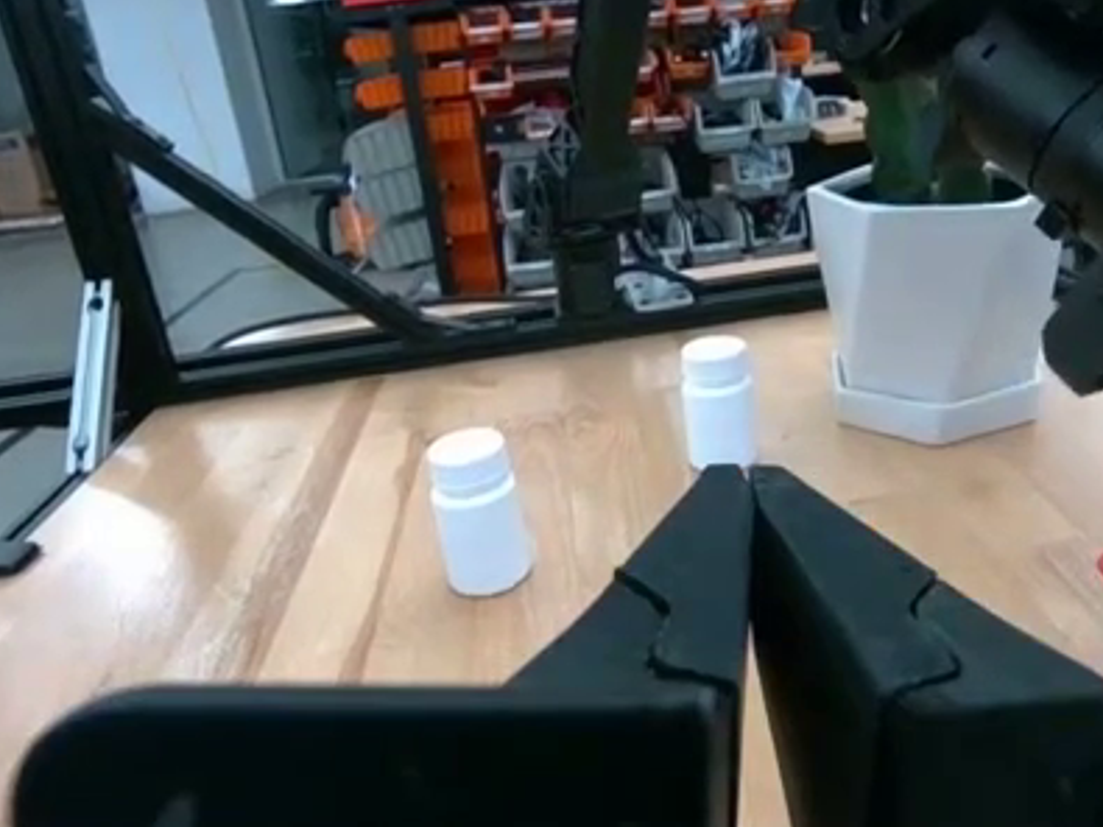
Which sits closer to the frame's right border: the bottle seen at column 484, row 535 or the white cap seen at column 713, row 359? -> The white cap.
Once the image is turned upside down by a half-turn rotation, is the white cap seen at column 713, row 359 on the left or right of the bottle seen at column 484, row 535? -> Left.
